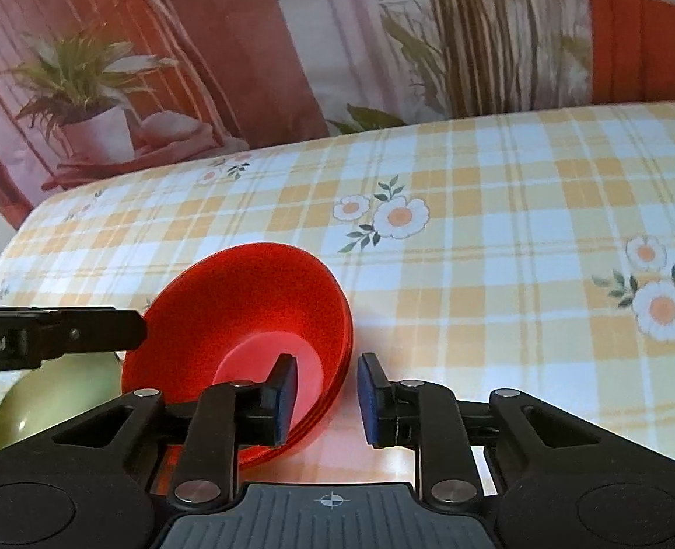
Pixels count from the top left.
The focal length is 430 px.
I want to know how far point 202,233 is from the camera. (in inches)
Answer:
around 13.9 inches
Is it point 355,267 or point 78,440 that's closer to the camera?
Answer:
point 78,440
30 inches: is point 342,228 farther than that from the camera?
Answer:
no
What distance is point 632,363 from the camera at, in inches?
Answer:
around 7.1 inches
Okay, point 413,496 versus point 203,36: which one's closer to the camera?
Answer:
point 413,496
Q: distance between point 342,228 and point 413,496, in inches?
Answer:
around 10.0 inches
